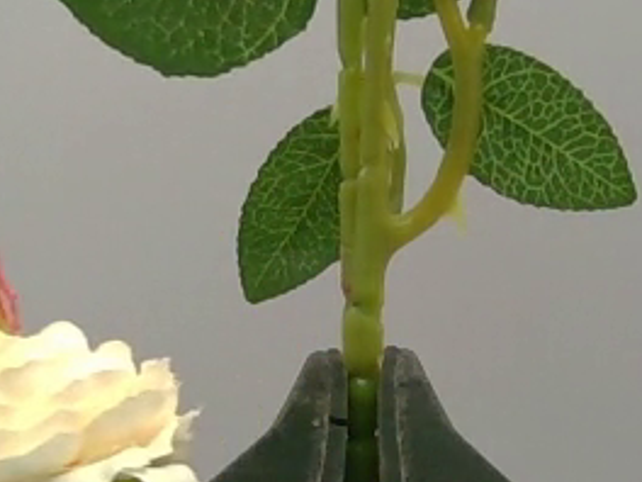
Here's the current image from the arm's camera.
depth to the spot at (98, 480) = 21.7 centimetres
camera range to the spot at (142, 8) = 13.6 centimetres
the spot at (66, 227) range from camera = 54.9 centimetres
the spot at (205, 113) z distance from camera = 53.0 centimetres
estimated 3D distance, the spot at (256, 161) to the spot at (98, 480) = 32.8 centimetres
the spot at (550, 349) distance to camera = 52.3 centimetres
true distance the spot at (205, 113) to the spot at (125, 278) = 10.5 centimetres
